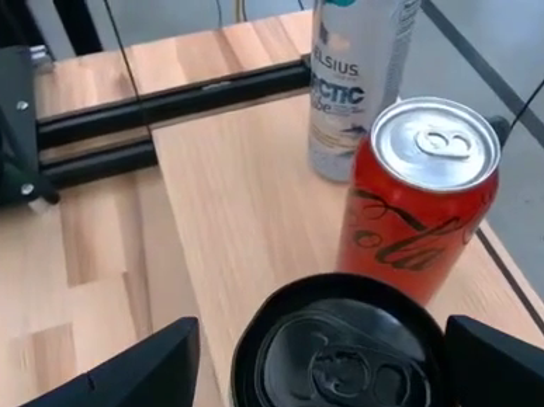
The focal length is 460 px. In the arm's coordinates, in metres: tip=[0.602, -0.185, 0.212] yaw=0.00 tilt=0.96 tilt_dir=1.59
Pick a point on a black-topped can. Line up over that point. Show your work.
Black-topped can: at (346, 386)
Spot straight below the gripper: (330, 344)
Offset right in the picture: about 0.003 m
Offset up in the picture: about -0.010 m
Picture right, in the arm's axes = (cos(yaw), sin(yaw)) = (cos(0.00), sin(0.00)) = (1.000, 0.000)
Picture up, in the arm's axes = (-sin(yaw), cos(yaw)) = (0.000, 1.000)
Move = offset right * picture right + offset up * picture up = 0.003 * (1.000, 0.000) + (-0.010) * (0.000, 1.000) = (0.003, -0.010) m
Target = tip + move = (0.602, -0.185) + (0.003, -0.010) = (0.605, -0.195) m
Length of the move = sqrt(0.003^2 + (-0.010)^2) = 0.010 m
Already lined up (within 0.02 m)? 0.010 < 0.02, so yes
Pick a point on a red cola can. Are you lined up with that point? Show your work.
Red cola can: at (418, 190)
Spot straight below the gripper: (330, 344)
Offset right in the picture: about 0.041 m
Offset up in the picture: about 0.081 m
Picture right, in the arm's axes = (cos(yaw), sin(yaw)) = (cos(0.00), sin(0.00)) = (1.000, 0.000)
Picture up, in the arm's axes = (-sin(yaw), cos(yaw)) = (0.000, 1.000)
Move = offset right * picture right + offset up * picture up = 0.041 * (1.000, 0.000) + 0.081 * (0.000, 1.000) = (0.041, 0.081) m
Target = tip + move = (0.602, -0.185) + (0.041, 0.081) = (0.643, -0.104) m
Length of the move = sqrt(0.041^2 + 0.081^2) = 0.091 m
Lined up (within 0.02 m)? 0.091 >= 0.02, so no
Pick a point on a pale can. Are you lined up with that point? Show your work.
Pale can: at (359, 63)
Spot straight below the gripper: (330, 344)
Offset right in the picture: about 0.027 m
Offset up in the picture: about 0.183 m
Picture right, in the arm's axes = (cos(yaw), sin(yaw)) = (cos(0.00), sin(0.00)) = (1.000, 0.000)
Picture up, in the arm's axes = (-sin(yaw), cos(yaw)) = (0.000, 1.000)
Move = offset right * picture right + offset up * picture up = 0.027 * (1.000, 0.000) + 0.183 * (0.000, 1.000) = (0.027, 0.183) m
Target = tip + move = (0.602, -0.185) + (0.027, 0.183) = (0.629, -0.002) m
Length of the move = sqrt(0.027^2 + 0.183^2) = 0.185 m
Lined up (within 0.02 m)? 0.185 >= 0.02, so no
